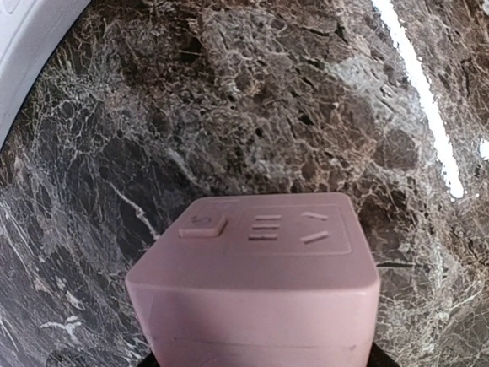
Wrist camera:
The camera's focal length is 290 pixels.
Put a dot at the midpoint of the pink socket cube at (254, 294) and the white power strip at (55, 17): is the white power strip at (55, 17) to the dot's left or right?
Left
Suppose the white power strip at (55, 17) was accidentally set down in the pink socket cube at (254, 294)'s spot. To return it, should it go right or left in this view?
Left
